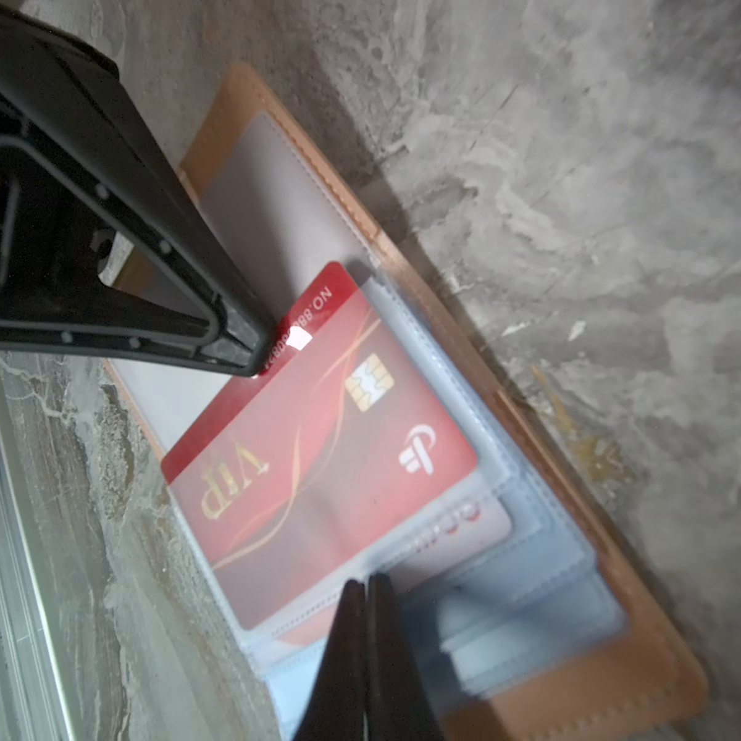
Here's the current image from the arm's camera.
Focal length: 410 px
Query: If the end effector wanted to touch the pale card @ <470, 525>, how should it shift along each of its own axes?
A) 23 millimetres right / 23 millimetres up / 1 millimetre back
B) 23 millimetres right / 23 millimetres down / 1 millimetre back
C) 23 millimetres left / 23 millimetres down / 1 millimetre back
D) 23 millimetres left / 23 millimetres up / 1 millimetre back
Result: A) 23 millimetres right / 23 millimetres up / 1 millimetre back
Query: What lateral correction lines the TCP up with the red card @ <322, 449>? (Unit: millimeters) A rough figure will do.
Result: 8 millimetres left
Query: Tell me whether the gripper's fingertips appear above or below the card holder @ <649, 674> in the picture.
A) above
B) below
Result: A) above
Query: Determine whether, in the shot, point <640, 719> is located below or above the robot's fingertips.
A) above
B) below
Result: B) below
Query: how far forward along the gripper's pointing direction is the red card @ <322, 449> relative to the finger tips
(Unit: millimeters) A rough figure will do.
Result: 17 millimetres
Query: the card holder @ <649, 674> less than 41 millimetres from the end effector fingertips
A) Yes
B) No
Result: B) No
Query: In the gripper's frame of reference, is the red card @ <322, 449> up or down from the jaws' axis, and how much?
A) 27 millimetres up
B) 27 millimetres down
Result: A) 27 millimetres up
